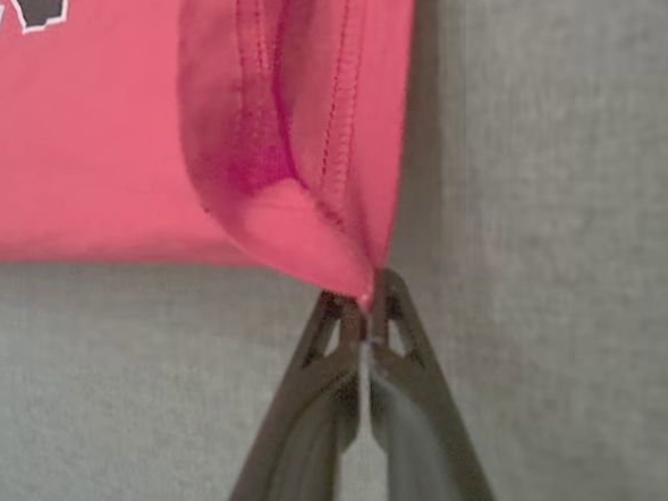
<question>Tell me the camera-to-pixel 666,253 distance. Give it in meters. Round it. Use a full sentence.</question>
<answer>Measured from the camera, pixel 666,253 is 0.10 metres away.</answer>
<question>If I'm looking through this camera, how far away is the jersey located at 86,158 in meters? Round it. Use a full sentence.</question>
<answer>The distance from the camera to the jersey located at 86,158 is 0.18 metres.</answer>
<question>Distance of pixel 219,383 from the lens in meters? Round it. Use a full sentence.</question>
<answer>Pixel 219,383 is at a depth of 0.17 metres.</answer>
